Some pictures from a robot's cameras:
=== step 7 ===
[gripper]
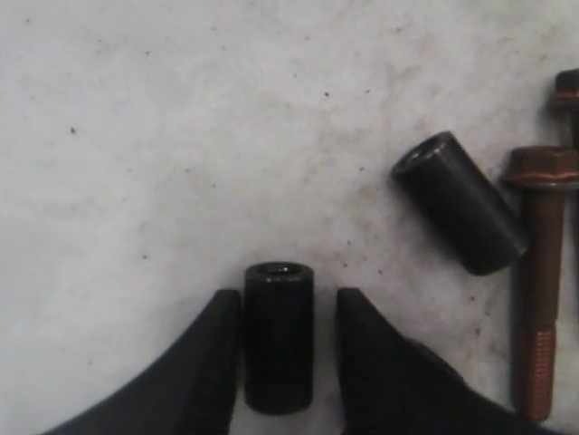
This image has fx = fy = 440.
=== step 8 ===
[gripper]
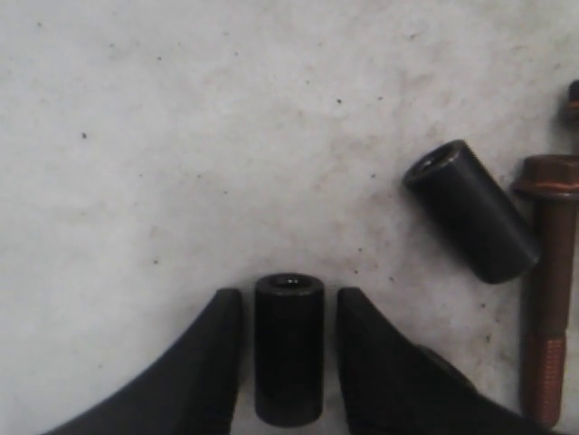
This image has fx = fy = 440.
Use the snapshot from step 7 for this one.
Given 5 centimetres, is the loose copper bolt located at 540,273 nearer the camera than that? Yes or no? no
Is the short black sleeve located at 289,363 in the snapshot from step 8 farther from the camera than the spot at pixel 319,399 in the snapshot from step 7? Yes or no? no
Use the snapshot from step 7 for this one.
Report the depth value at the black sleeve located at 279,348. 10.3 centimetres
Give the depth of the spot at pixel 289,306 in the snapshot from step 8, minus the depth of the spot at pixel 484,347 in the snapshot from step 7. -2.4 centimetres
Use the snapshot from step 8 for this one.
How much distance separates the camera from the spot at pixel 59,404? 12.3 centimetres
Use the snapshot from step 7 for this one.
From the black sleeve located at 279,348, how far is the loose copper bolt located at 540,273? 6.8 centimetres
